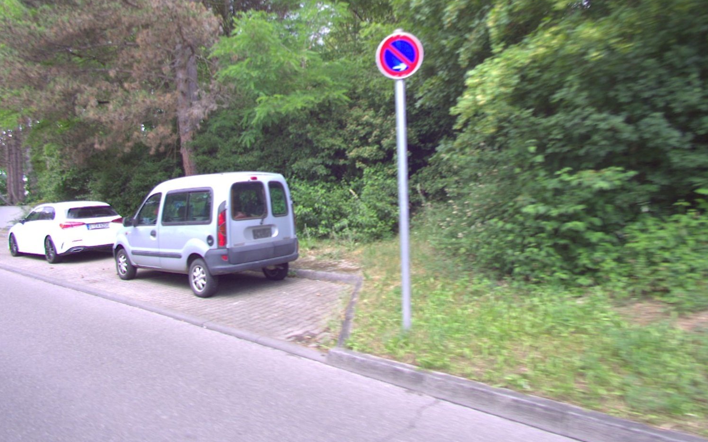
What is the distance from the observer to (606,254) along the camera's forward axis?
16.1ft

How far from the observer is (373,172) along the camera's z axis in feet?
33.0

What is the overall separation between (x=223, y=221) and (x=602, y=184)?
183 inches

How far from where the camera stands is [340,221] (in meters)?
11.0

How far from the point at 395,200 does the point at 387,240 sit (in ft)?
2.80

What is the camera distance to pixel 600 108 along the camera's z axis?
15.8 ft

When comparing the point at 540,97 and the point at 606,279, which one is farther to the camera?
the point at 540,97

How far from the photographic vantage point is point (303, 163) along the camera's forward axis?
1132 cm

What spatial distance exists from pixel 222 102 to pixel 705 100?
11658 mm

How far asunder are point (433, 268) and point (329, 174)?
16.4 feet

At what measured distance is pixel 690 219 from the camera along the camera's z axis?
14.2 feet

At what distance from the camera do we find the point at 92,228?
36.7 ft

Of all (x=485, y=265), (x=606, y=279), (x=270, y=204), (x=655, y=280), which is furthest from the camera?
(x=270, y=204)

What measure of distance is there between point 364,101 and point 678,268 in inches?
350

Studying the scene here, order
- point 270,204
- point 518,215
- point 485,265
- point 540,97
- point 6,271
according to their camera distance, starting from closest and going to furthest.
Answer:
point 540,97, point 518,215, point 485,265, point 270,204, point 6,271

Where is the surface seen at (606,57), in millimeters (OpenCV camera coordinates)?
(2191, -1391, 4162)

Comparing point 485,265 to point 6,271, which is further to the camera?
point 6,271

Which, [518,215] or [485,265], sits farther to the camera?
[485,265]

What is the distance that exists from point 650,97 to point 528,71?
1.15 metres

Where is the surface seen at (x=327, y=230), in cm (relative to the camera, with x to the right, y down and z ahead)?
(-61, 20, 1081)

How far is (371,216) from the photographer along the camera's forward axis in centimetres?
969

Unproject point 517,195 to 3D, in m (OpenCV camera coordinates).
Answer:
(2.14, -0.33, 6.33)

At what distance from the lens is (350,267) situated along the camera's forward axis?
850 cm
